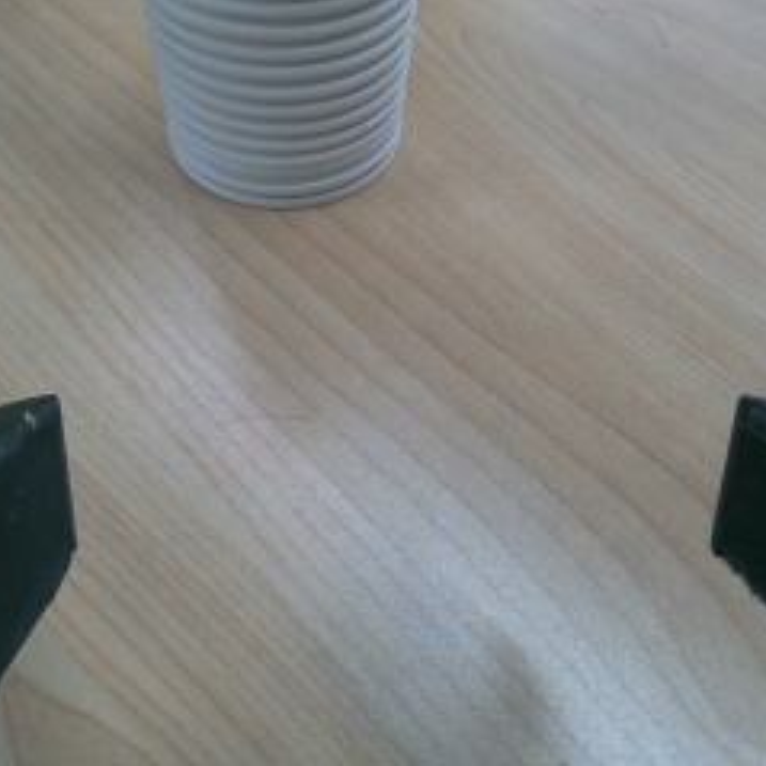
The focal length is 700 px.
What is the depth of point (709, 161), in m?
0.219
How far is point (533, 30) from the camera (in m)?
0.256
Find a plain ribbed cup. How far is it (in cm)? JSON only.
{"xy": [286, 68], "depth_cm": 16.8}
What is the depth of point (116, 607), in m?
0.143
